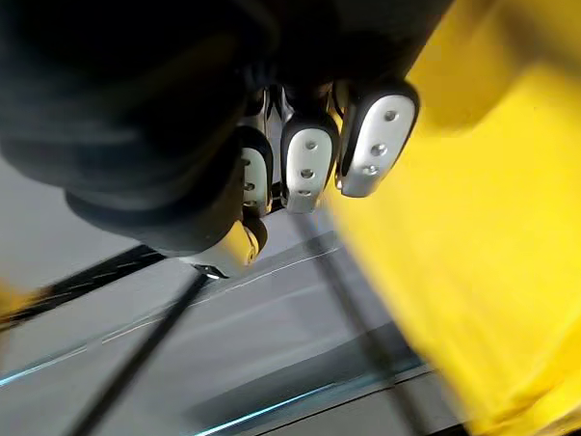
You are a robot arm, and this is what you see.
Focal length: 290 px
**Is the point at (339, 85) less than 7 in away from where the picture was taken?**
yes

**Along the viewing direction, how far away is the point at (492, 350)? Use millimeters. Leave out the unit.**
187

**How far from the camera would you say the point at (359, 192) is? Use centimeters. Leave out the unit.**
12.0

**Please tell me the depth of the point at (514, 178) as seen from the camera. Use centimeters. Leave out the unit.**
14.1

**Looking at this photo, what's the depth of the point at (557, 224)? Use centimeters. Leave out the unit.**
13.4

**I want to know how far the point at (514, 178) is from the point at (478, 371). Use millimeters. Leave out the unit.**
149

